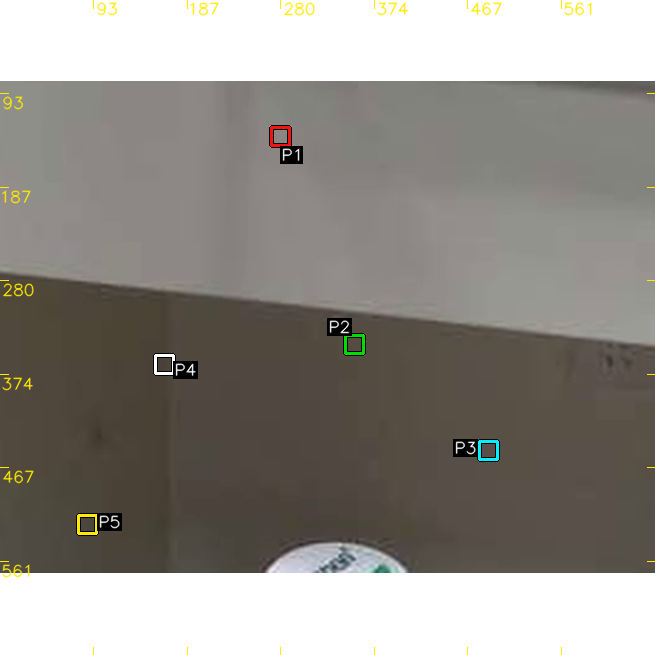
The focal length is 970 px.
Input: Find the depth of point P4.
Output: It's about 0.754 meters away.
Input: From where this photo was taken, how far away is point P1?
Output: The camera is 0.178 meters from point P1.
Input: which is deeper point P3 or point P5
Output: Point P3 is more distant.
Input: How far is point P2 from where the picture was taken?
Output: Somewhere near 0.750 meters.
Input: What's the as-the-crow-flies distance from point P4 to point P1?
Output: The distance is about 0.592 meters.
